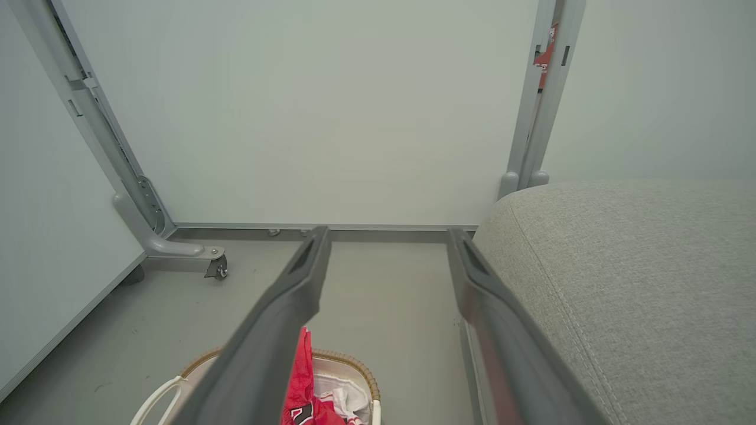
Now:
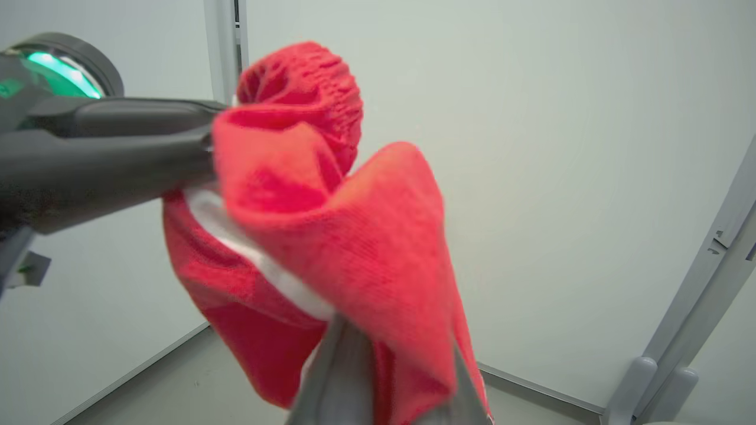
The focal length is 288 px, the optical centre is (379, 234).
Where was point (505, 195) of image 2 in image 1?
[369, 54]
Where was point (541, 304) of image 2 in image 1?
[424, 154]
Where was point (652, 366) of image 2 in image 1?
[515, 177]
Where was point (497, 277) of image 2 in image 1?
[384, 140]
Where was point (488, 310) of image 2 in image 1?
[385, 173]
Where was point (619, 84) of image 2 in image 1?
out of view
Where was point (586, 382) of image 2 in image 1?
[473, 210]
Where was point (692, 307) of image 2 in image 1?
[533, 119]
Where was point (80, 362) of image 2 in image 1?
out of view
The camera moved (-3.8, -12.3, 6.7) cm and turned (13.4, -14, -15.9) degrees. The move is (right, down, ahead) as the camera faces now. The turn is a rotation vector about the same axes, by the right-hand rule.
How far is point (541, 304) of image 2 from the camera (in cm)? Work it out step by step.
In image 1: (424, 154)
Lens distortion: small
Corrected for the turn = (424, 154) rotated by (-13.4, 14, 15.9) degrees = (509, 245)
Parallax in y = 245 - 304 = -59 px
Pixels from centre = 245 - 234 = 11 px
Depth = (focal length * move down - pixels from centre * move ahead) / parallax = (288 * (-12.3) - 11 * 6.7) / (-59) = (-3542.4 - 73.7) / (-59) = -3616.1 / (-59) = 61.3 cm
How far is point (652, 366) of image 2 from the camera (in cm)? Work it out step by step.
In image 1: (515, 177)
Lens distortion: too large to triangulate
Depth by eye ≈ 53.3 cm
